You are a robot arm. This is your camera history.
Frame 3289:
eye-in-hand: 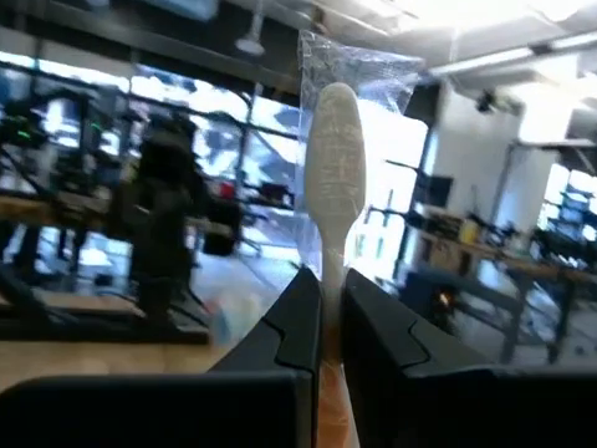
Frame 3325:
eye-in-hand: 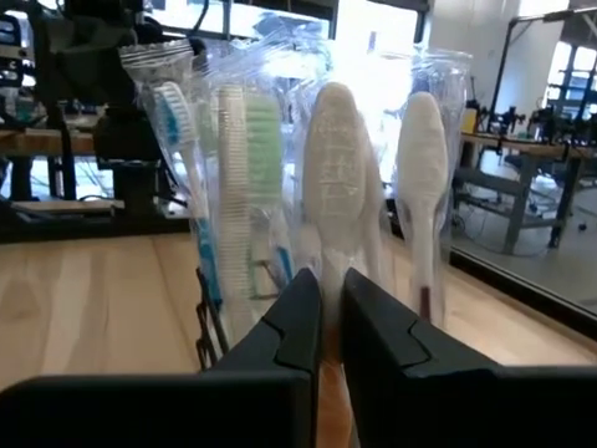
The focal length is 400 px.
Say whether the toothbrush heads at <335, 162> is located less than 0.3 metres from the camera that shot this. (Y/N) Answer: Y
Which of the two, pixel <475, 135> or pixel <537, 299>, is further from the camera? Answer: pixel <475, 135>
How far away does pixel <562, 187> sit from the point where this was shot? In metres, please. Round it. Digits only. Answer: 3.2
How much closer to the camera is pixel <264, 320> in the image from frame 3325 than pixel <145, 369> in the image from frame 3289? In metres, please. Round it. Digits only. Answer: 0.4
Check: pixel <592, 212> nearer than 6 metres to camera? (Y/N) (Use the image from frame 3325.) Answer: Y
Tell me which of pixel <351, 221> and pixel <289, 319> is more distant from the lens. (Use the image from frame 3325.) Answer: pixel <351, 221>
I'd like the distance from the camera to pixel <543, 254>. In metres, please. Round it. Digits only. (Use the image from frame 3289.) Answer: 3.2
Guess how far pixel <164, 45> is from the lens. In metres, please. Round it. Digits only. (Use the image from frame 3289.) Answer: 3.7
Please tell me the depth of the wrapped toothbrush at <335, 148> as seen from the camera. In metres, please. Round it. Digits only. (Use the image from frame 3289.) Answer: 0.1
